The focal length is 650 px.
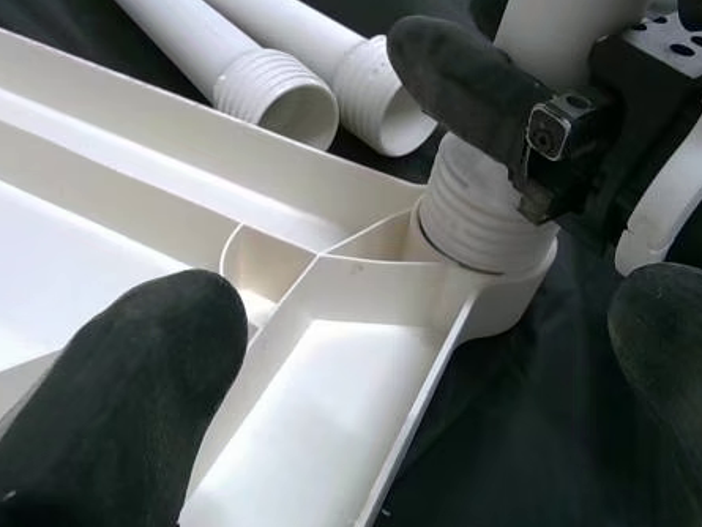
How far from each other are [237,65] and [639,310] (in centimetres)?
23.5

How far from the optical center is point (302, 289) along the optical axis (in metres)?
0.189

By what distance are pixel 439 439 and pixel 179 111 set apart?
0.163m

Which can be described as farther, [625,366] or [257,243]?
[257,243]

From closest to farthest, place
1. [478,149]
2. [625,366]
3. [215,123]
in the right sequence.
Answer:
[625,366], [478,149], [215,123]

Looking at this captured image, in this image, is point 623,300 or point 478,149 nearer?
point 623,300

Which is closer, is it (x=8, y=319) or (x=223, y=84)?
(x=8, y=319)

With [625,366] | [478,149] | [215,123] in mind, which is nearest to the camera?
[625,366]

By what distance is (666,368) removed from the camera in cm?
8.5

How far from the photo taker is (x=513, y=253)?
0.207m

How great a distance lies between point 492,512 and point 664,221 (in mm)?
96

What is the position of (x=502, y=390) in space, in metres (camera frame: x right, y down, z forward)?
(0.051, 0.043, 0.214)

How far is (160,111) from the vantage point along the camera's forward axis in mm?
265

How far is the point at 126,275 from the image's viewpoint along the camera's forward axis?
0.223m

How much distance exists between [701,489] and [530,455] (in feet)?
0.413

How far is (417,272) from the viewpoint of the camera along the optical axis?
205mm

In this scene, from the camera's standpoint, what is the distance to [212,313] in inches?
3.48

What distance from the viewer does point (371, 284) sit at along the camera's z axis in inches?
7.93

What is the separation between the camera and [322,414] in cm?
19.2

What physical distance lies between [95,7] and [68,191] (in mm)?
160

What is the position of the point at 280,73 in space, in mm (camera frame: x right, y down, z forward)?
(-30, -82, 279)

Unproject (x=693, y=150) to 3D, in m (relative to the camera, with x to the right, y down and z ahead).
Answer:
(0.074, -0.024, 0.136)

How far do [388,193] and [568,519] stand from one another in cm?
12.4
